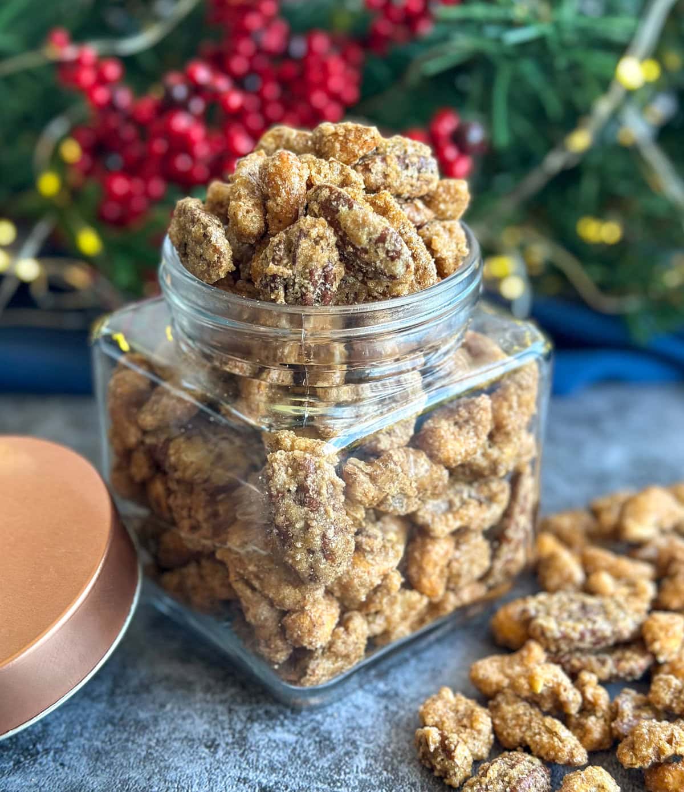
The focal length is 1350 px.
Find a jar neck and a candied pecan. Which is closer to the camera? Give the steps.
Jar neck: pixel (320, 326), depth ≈ 30.2 cm
Candied pecan: pixel (568, 620), depth ≈ 33.5 cm
Compare the depths: 30.2 < 33.5
Closer to the camera: jar neck
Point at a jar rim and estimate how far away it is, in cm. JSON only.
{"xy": [330, 310], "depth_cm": 30.0}
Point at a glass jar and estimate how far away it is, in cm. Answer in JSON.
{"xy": [322, 465], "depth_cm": 30.0}
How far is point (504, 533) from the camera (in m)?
0.346
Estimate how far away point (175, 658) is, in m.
0.346
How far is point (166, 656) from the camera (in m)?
0.346
